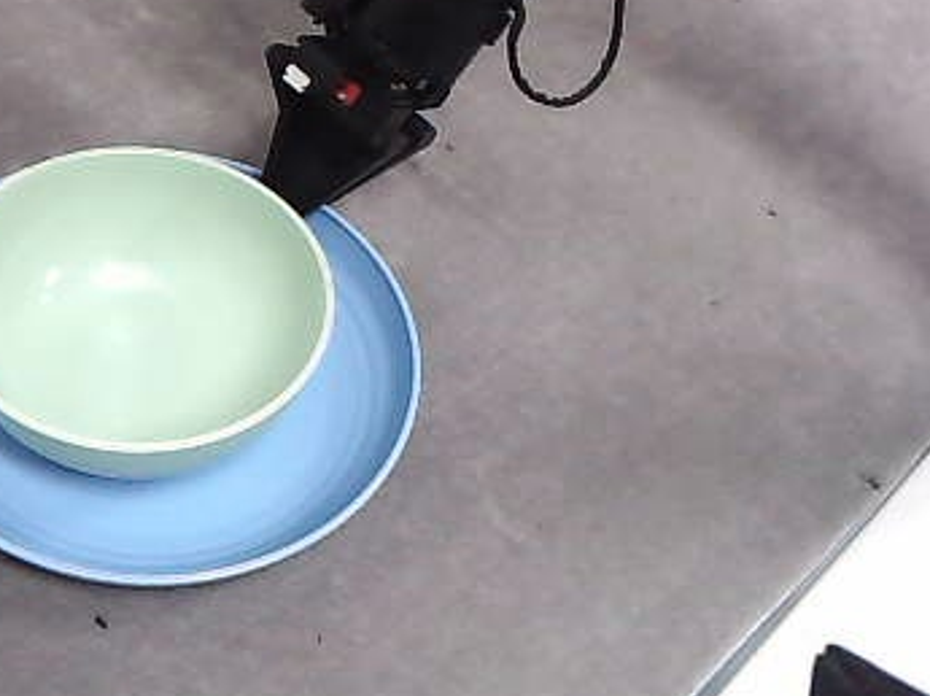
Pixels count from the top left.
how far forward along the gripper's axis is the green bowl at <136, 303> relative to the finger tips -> Looks like 0.368 m.
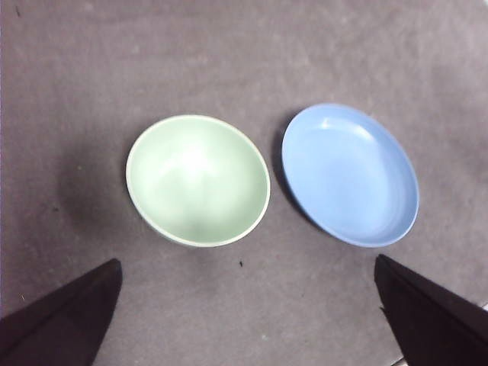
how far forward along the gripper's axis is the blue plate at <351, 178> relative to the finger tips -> Looks like 0.325 m.
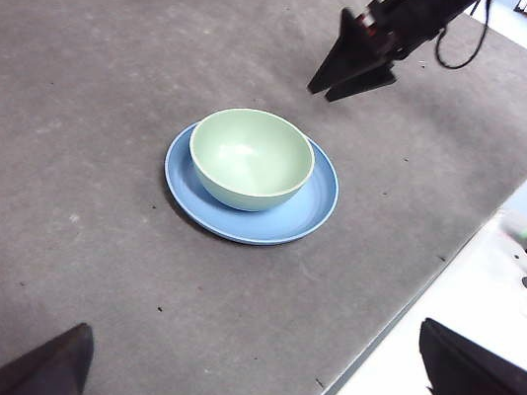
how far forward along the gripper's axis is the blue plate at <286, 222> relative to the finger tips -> Looks like 0.359 m.
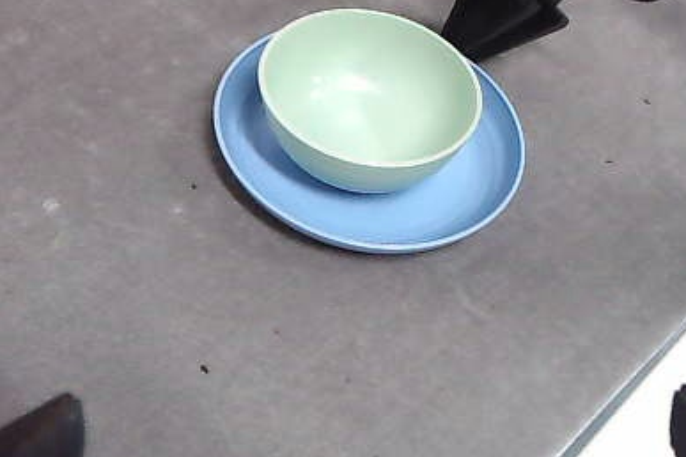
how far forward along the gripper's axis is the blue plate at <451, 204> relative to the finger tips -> Looks like 0.366 m.
